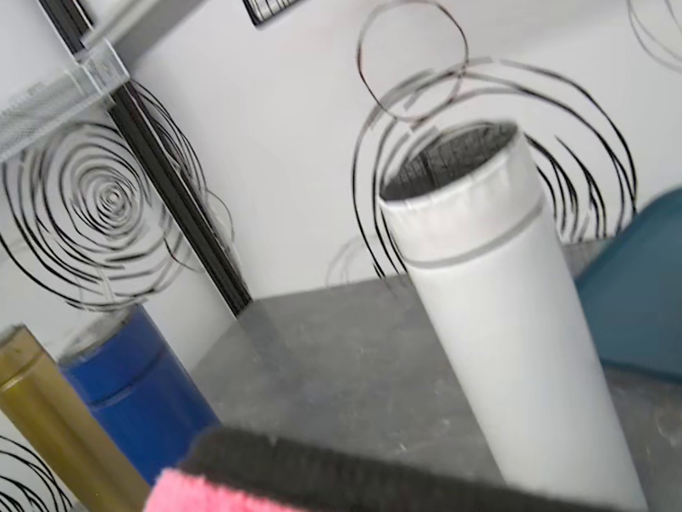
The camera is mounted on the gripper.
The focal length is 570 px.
[request] Less than 110 centimetres between the lens and the spot at pixel (668, 300)? Answer yes or no.
[reply] yes
[request] Measured from the camera, is the spot at pixel (536, 342) farther than the spot at pixel (354, 69)? Answer yes or no.
[reply] no
[request] Is the spot at pixel (488, 377) or is the spot at pixel (356, 170) the farther one from the camera?
[reply] spot at pixel (356, 170)
[request] Need depth of the spot at pixel (328, 58) from the camera. Give it in cm. Digits only.
[reply] 69.7
[request] distance from camera to the spot at pixel (5, 114) (cm)? Digits only.
[reply] 68.9
